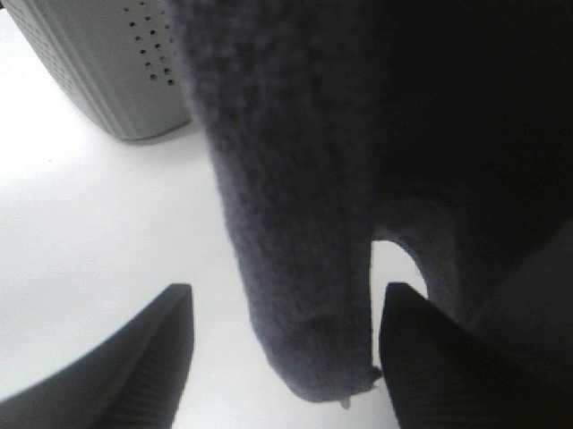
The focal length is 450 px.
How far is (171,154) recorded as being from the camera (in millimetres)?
295

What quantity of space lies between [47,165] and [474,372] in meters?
0.294

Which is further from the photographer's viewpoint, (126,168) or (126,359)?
(126,168)

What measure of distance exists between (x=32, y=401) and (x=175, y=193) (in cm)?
21.5

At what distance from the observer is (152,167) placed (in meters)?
0.290

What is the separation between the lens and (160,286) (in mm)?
243

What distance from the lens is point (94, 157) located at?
297 millimetres

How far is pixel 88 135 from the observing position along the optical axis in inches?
12.14

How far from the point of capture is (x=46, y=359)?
22.8cm

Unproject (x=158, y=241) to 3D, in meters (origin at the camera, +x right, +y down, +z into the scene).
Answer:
(-0.074, 0.025, 0.258)

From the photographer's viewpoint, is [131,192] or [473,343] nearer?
[473,343]

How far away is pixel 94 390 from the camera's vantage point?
0.229ft

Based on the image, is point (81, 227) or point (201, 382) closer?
point (201, 382)

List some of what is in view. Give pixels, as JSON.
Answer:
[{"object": "towel", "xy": [295, 222]}]

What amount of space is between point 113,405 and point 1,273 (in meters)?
0.232

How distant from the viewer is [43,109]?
1.061 ft

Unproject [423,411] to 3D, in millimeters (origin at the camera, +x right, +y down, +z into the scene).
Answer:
(28, 44, 93)
